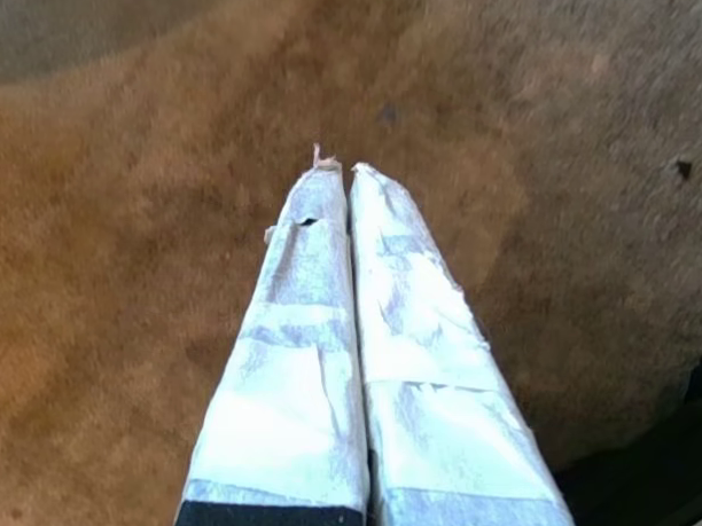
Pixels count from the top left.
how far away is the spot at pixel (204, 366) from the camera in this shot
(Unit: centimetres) 59.9
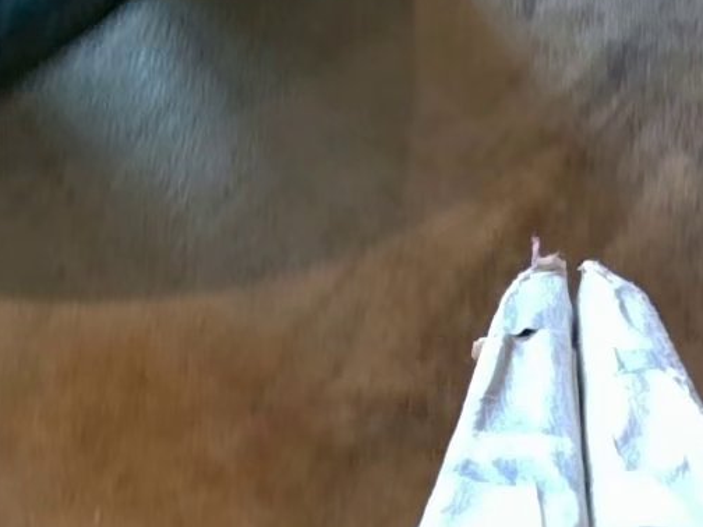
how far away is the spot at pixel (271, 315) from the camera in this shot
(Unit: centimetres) 71.9
